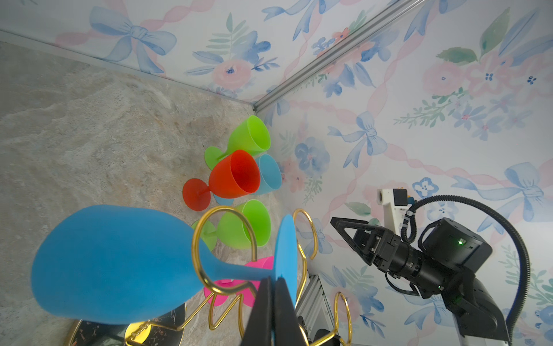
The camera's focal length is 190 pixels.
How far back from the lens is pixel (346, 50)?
About 0.643 m.
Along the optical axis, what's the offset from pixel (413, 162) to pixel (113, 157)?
Depth difference is -0.253 m.
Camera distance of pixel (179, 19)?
Maybe 0.380 m.
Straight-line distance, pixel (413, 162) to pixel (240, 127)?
Estimated: 0.537 m.
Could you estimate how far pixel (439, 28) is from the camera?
Pixel (439, 28) sits about 0.537 m away.
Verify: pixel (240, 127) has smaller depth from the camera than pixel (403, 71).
Yes
